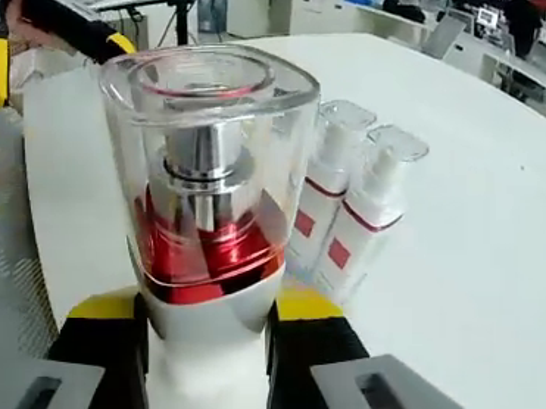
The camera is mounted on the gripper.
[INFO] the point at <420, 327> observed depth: 19.9cm
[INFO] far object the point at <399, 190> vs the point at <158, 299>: the point at <399, 190>
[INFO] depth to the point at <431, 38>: 176.1cm
